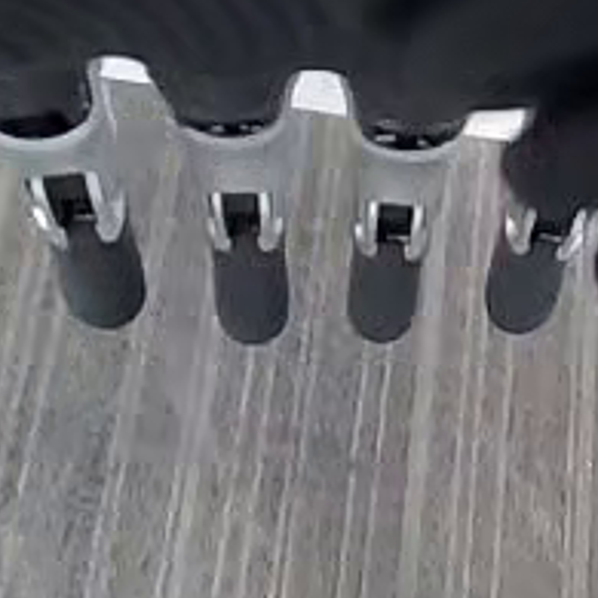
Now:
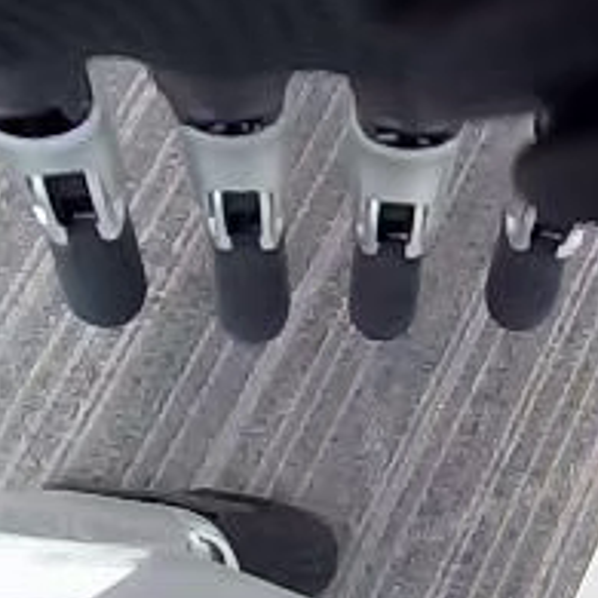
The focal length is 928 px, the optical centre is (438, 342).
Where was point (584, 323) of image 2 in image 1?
out of view
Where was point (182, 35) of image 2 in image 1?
on the gripper
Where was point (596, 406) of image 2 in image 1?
out of view
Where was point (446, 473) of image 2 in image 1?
out of view
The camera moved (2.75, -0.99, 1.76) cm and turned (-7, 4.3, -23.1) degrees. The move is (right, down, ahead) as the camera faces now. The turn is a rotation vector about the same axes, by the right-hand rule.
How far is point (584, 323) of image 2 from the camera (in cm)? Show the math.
Match in image 1: out of view, so can't triangulate
Estimated depth ≈ 64.4 cm
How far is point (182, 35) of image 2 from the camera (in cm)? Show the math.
Match in image 1: it moves with the camera, so can't triangulate
Estimated depth ≈ 8.7 cm
